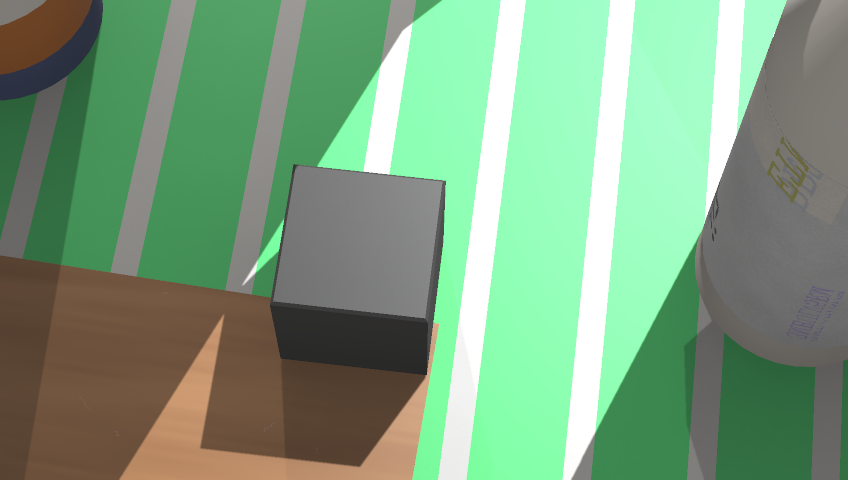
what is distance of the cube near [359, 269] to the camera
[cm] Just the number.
44.4

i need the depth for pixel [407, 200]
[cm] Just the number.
45.2

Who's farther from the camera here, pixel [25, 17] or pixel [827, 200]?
pixel [25, 17]

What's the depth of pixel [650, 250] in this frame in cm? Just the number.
49.2

